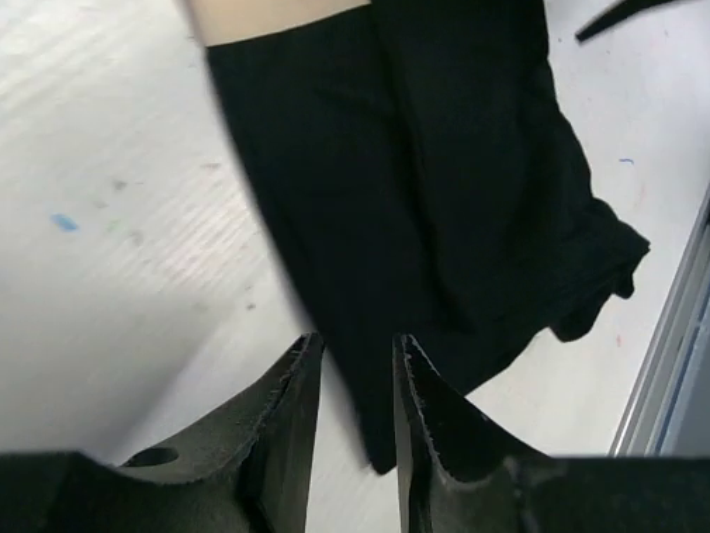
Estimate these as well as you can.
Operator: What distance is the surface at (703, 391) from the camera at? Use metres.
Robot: 0.499 m
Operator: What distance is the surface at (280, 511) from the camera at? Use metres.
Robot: 0.092 m
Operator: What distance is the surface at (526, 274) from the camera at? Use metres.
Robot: 0.270 m
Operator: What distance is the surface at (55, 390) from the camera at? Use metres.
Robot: 0.156 m
